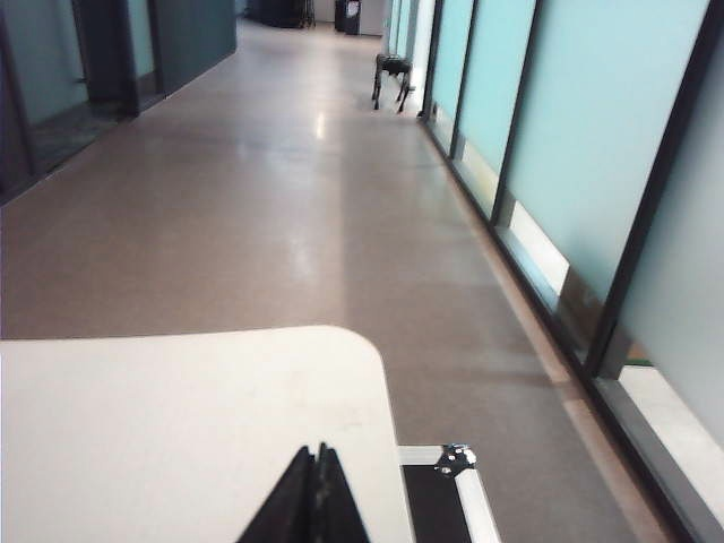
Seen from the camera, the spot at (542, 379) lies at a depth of 1.5 m.
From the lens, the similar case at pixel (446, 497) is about 0.6 m away.
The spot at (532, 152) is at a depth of 2.0 m.
